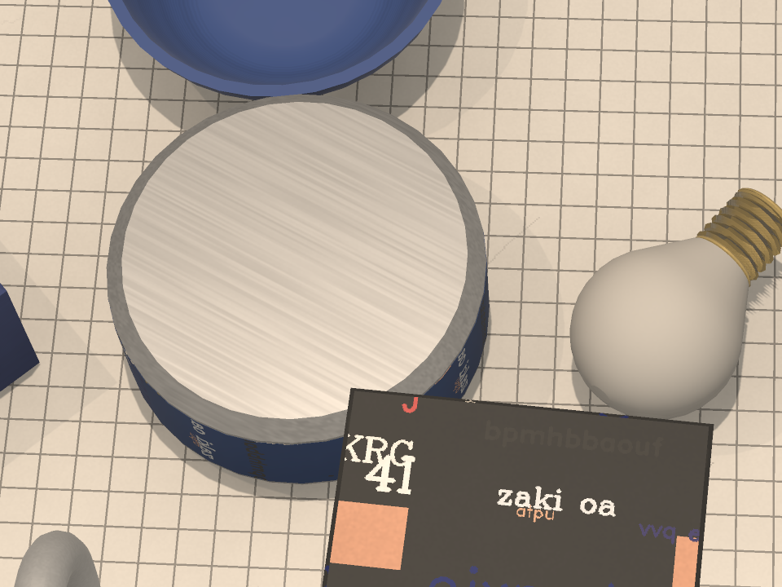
<question>Any idea how far the can located at column 295, row 280 is from the bulb located at column 674, row 313, in inches?</question>
<answer>3.3 inches</answer>
<question>Any idea how far the surface at column 274, row 50 is from the surface at column 344, row 386, in inches?</question>
<answer>4.2 inches</answer>
<question>Any idea how far the surface at column 475, row 122 is from the surface at column 228, row 408, in inches?</question>
<answer>4.2 inches</answer>
<question>Any idea how far the surface at column 322, row 16 is from the surface at column 86, row 573, in inches?</question>
<answer>6.7 inches</answer>
<question>How far into the scene is the bulb located at column 674, row 313, counting from the camera, in inches?</question>
<answer>23.6 inches</answer>
<question>Is the gap between the camera and the surface at column 607, row 306 smaller than 10 inches? Return a boolean.</question>
<answer>False</answer>
<question>Would you say the can located at column 295, row 280 sits under 50 inches away from the camera? Return a boolean.</question>
<answer>True</answer>
<question>Need depth of the surface at column 86, row 573 from the camera. I need it in inches.</question>
<answer>22.2 inches</answer>
